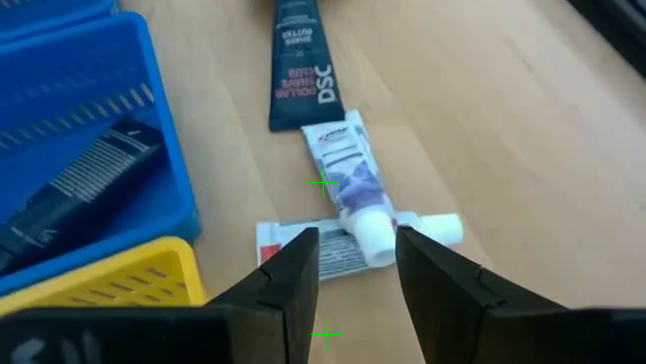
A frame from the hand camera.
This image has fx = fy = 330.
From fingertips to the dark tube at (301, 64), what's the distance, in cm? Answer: 13.0
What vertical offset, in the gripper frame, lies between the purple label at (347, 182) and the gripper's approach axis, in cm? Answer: 0.3 up
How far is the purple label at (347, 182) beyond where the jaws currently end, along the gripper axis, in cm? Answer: 4.6
